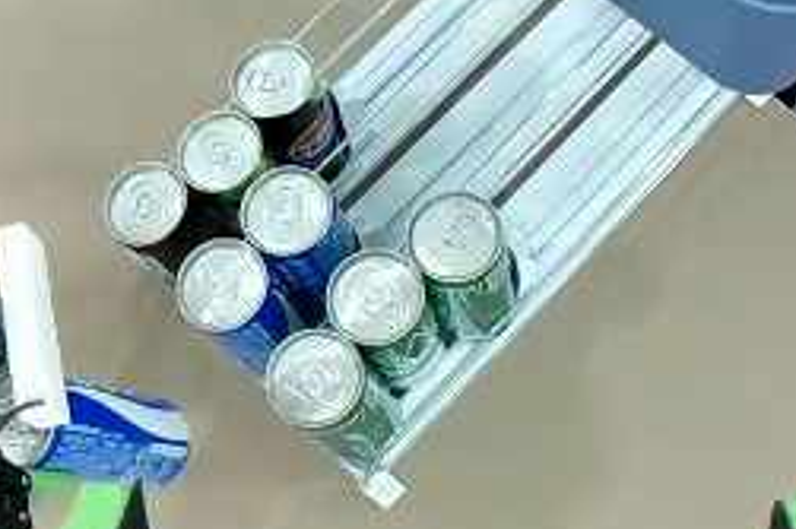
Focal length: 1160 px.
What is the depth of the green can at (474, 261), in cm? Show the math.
Real span ≈ 4.4 cm
Endpoints: (427, 280), (507, 249)
Apparent span = √((507 - 427)² + (280 - 249)²) = 86 px
Depth = focal length × real span / apparent span = 1160 × 4.4 / 86 = 59.3 cm
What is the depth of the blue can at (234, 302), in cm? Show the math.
Real span ≈ 4.6 cm
Endpoints: (210, 333), (264, 267)
Apparent span = √((264 - 210)² + (333 - 267)²) = 85 px
Depth = focal length × real span / apparent span = 1160 × 4.6 / 85 = 62.8 cm
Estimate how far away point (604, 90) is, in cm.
77.2
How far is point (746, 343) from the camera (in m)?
0.701
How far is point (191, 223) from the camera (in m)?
0.660
